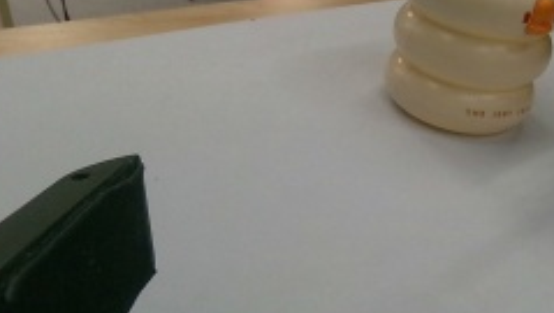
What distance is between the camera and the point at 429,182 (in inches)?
10.73

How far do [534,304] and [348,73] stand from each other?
0.738 feet

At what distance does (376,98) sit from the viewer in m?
0.348

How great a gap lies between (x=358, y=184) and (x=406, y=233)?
42 mm

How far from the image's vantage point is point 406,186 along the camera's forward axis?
0.269 m

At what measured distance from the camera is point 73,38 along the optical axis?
0.440 metres

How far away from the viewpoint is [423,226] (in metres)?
0.242

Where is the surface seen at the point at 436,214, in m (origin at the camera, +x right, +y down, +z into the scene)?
(0.083, 0.030, 0.250)

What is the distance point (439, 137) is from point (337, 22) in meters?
0.202

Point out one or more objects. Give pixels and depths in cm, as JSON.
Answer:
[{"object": "pot", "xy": [474, 40], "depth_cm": 28.0}]

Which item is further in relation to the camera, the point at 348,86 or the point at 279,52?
the point at 279,52

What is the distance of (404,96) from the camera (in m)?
0.320

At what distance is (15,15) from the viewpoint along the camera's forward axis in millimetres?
1735

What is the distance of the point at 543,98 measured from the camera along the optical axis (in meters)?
0.371

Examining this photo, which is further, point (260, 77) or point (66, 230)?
point (260, 77)

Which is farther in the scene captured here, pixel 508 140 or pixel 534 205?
pixel 508 140

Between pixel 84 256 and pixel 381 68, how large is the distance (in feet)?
1.133

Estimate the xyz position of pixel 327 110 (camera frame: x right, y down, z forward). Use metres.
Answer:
(0.035, -0.031, 0.332)
